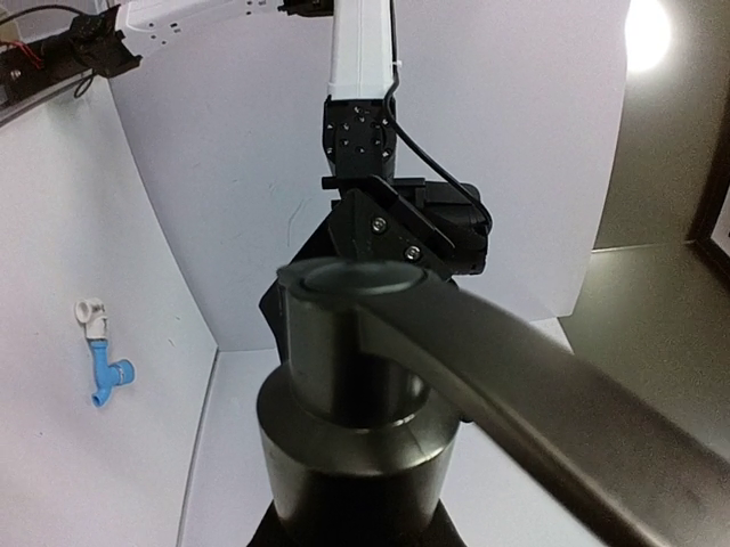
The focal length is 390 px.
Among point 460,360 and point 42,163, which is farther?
point 42,163

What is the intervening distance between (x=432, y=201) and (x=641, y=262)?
1438 millimetres

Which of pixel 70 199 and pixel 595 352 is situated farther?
pixel 595 352

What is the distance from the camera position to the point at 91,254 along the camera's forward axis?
506 mm

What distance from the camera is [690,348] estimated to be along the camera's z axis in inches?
36.94

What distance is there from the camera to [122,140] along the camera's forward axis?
23.52 inches

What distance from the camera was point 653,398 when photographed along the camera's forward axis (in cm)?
85.0

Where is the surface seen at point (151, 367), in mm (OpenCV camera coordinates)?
(-380, 172, 647)

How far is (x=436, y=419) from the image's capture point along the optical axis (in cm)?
5.5

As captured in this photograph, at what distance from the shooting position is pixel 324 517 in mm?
53

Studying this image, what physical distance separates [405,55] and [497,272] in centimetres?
53.5

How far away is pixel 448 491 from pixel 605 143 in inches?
30.79

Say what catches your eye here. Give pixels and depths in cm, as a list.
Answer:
- faucet (366, 422): 5.2 cm

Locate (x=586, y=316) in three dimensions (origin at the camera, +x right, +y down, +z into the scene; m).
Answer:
(0.734, 0.132, 1.104)

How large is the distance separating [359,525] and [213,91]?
27.49 inches

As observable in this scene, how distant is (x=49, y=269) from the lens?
1.348 ft

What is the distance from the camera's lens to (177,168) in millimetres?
684

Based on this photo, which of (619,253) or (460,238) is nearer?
(460,238)
